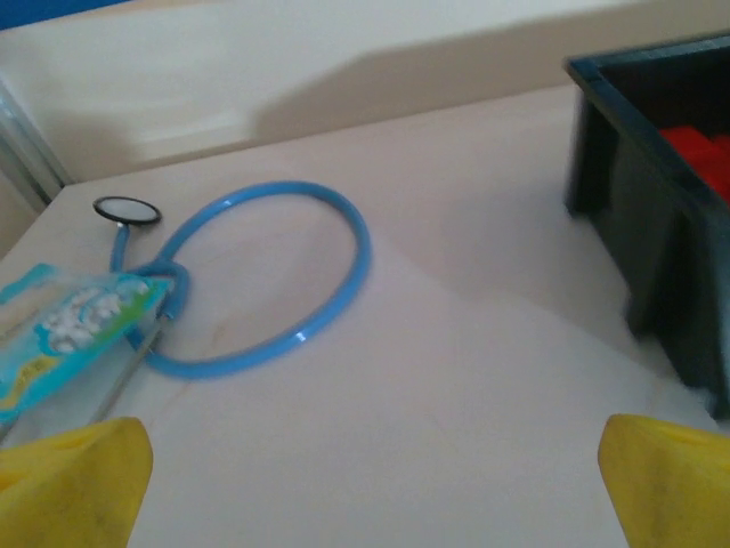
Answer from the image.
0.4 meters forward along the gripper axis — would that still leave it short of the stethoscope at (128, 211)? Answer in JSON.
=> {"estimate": false}
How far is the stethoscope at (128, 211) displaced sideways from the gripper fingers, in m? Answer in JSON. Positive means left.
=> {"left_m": 0.183}
